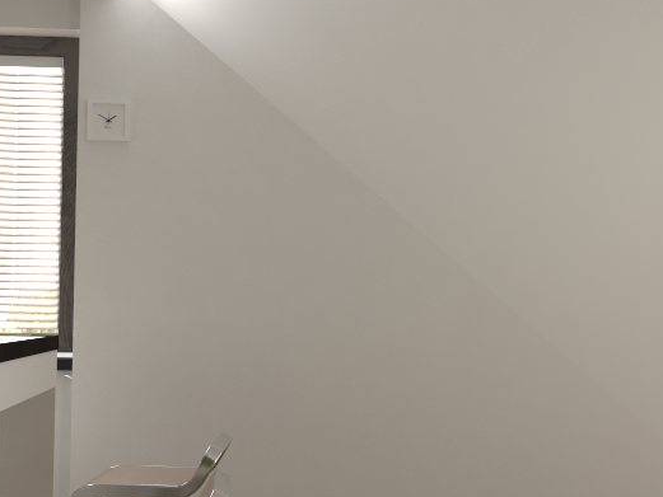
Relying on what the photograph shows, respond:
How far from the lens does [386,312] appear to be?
496 centimetres

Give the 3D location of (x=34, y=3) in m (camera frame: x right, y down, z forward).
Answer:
(-1.32, -1.09, 5.00)

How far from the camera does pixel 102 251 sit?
191 inches

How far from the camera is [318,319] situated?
4.93 metres

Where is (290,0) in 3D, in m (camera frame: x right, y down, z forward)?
(-0.18, -1.09, 5.00)

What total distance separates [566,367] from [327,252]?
1.18m

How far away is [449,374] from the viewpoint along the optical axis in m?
4.97

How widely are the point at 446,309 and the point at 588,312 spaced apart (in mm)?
643

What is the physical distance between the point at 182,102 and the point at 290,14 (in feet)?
2.03

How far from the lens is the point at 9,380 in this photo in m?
3.36

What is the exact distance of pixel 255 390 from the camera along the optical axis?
4888mm

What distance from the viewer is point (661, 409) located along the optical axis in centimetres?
505

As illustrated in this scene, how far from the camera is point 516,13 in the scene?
5089mm

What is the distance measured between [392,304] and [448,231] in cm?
41

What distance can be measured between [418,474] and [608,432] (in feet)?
2.87

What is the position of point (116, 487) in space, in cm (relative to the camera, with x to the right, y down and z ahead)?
(-61, 68, 317)

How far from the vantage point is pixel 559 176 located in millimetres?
5065

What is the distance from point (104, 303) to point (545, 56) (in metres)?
2.24
